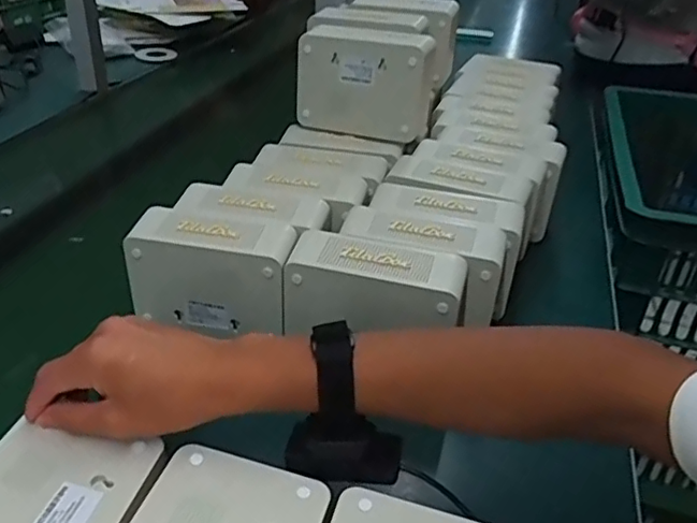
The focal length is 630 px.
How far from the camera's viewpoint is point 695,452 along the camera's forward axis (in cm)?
31.3

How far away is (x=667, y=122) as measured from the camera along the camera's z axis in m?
1.00

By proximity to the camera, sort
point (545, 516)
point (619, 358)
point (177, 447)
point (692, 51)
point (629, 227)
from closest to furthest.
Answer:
1. point (619, 358)
2. point (177, 447)
3. point (545, 516)
4. point (629, 227)
5. point (692, 51)

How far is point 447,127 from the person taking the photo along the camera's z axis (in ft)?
2.44

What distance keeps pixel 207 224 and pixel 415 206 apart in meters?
0.18

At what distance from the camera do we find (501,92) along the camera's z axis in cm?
83.2

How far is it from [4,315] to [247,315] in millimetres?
362

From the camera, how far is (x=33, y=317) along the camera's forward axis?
715mm

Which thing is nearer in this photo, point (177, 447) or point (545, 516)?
point (177, 447)

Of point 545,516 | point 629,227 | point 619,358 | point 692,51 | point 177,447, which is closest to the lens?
point 619,358

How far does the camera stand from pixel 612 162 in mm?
801

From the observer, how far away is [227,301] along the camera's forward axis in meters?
0.53

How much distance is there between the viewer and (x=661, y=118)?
99.9 cm

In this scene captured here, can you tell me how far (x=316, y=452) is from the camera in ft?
1.27

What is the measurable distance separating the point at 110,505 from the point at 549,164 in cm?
52.7

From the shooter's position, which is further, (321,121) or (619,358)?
(321,121)

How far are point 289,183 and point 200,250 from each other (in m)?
0.13

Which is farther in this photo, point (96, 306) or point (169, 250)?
point (96, 306)

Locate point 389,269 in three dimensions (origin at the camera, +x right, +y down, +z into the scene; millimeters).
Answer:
(31, 6, 487)

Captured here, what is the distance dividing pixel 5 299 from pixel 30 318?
0.04 meters

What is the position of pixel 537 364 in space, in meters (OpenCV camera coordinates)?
(0.103, 0.056, 0.354)

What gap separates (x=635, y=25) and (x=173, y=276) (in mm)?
956

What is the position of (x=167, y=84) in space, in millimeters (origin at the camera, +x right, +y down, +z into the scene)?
(-381, -372, 1298)
